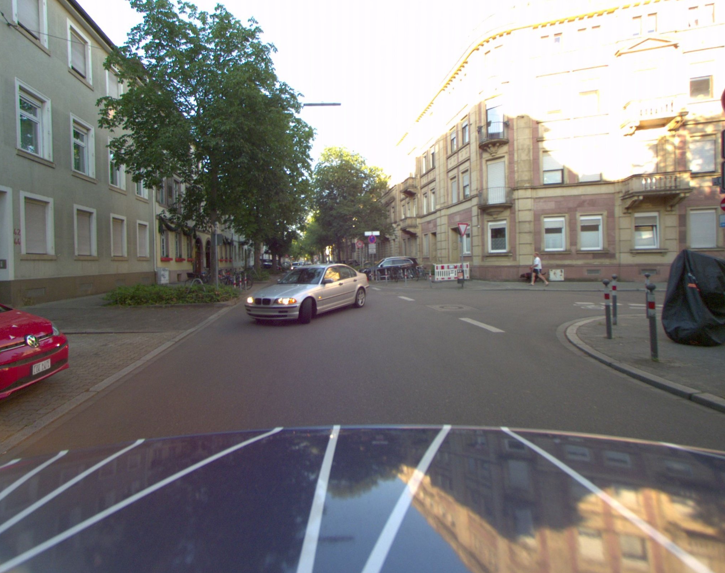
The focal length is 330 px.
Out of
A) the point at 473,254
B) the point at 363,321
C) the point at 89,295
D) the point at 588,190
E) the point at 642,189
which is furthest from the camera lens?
the point at 473,254

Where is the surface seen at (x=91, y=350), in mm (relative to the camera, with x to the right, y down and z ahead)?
(-5364, 1266, 6158)

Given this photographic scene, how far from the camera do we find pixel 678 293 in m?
5.93

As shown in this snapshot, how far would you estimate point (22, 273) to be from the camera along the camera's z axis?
9.92 meters

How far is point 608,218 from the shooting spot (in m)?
17.6

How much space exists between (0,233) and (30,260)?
121cm

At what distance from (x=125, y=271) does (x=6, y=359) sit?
15399mm

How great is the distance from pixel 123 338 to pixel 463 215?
1998cm

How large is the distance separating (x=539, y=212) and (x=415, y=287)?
774 cm

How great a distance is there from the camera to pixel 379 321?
8.68 m

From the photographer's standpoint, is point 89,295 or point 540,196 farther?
point 540,196

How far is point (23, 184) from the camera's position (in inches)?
386

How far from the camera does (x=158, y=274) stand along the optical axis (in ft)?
63.7

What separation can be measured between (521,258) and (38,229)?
71.0 ft

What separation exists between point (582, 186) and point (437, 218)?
974cm

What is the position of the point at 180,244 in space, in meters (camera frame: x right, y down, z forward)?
(-13.85, -3.18, 23.60)

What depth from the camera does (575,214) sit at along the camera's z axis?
58.5 feet

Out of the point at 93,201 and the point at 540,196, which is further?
the point at 540,196

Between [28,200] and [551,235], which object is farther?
[551,235]

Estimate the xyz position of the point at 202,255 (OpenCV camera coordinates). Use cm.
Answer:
(-1500, -288, 2923)

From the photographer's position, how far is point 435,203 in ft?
86.3

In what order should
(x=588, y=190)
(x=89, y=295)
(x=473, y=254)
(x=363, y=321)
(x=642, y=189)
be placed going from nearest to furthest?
1. (x=363, y=321)
2. (x=89, y=295)
3. (x=642, y=189)
4. (x=588, y=190)
5. (x=473, y=254)

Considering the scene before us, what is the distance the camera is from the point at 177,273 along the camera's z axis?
74.5 ft
